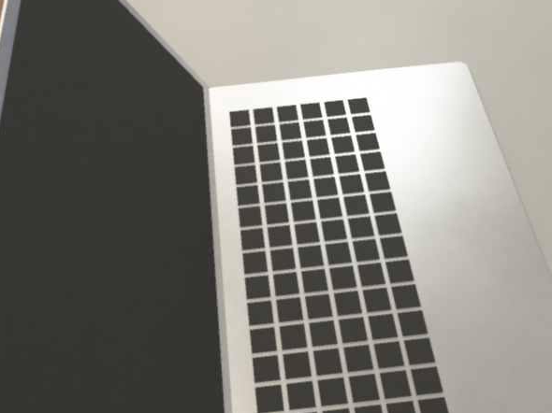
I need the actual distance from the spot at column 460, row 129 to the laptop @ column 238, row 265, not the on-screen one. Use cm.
20.5 cm
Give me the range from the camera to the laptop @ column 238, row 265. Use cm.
46.5 cm
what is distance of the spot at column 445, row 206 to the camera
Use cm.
48.7 cm
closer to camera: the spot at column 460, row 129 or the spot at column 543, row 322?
the spot at column 543, row 322
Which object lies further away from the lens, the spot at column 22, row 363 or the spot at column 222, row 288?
the spot at column 222, row 288
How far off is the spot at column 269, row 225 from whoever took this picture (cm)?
48.3 cm
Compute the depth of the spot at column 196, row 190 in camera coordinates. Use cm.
47.2 cm
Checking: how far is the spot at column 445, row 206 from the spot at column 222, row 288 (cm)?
16.8 cm
